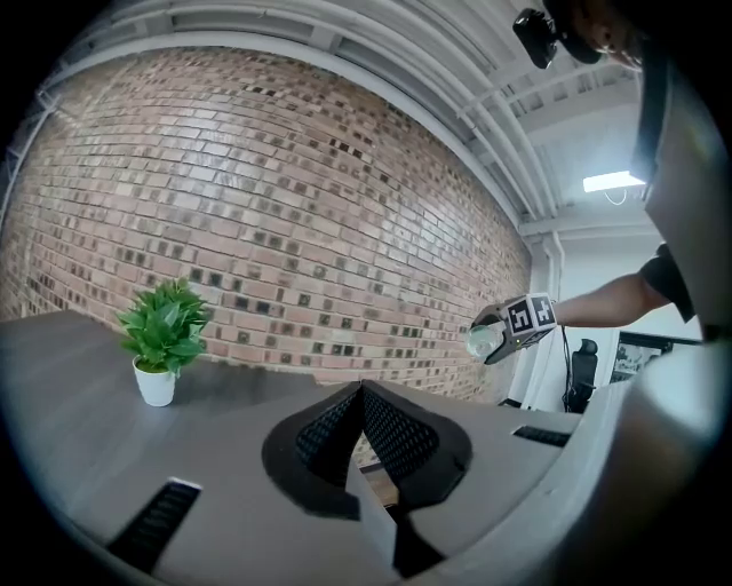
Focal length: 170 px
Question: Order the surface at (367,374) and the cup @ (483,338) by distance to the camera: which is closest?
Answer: The cup @ (483,338)

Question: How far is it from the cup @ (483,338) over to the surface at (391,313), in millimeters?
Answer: 494 millimeters

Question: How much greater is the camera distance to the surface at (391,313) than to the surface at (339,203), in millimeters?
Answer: 149 millimeters

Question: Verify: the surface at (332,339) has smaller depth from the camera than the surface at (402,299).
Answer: Yes

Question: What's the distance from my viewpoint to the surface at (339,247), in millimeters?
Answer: 692 millimeters

